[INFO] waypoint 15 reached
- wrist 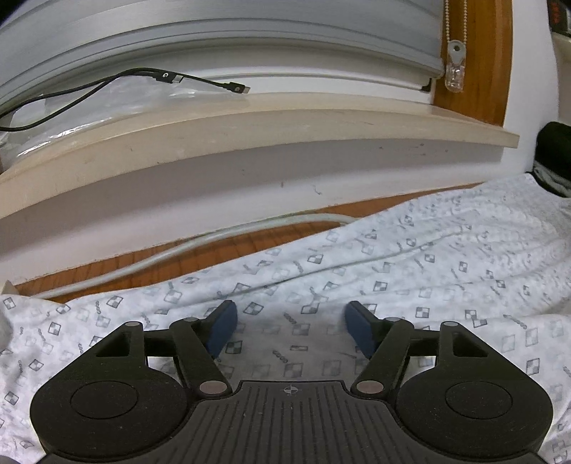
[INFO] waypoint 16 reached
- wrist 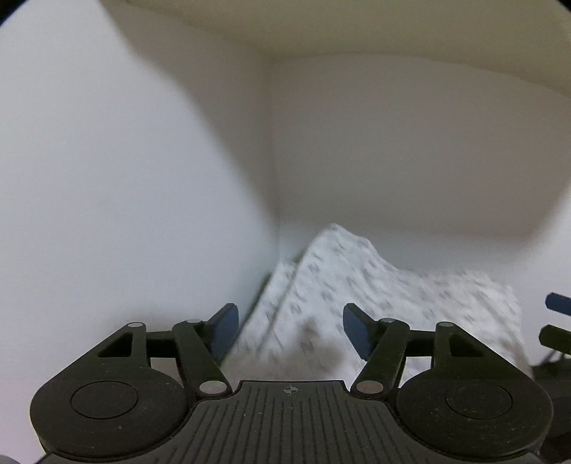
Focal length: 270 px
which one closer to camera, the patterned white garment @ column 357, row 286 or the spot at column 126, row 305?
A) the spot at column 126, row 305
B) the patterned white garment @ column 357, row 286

A

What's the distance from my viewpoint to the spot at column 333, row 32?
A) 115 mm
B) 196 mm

B

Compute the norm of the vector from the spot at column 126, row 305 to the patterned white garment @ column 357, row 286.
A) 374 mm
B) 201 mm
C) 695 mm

B

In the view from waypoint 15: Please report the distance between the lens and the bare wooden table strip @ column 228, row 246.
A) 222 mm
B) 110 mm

A

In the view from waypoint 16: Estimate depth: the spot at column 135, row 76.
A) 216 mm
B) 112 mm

B

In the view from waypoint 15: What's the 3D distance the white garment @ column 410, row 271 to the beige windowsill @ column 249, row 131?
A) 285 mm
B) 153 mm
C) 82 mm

B

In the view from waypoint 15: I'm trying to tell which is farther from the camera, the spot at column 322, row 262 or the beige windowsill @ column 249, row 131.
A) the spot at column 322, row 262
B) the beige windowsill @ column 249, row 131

A

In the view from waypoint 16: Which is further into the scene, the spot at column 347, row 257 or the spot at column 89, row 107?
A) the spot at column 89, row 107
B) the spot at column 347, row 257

B

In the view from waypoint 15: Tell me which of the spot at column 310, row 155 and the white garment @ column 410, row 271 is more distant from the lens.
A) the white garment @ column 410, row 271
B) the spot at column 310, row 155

B

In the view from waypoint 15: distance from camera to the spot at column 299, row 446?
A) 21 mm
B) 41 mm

B

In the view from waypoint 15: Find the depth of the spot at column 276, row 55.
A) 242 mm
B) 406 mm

A

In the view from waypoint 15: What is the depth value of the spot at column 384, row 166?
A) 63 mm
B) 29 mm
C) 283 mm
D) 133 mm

C

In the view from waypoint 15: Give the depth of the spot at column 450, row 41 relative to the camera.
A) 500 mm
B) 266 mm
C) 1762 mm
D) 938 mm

B

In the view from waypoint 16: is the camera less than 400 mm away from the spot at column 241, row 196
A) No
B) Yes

B

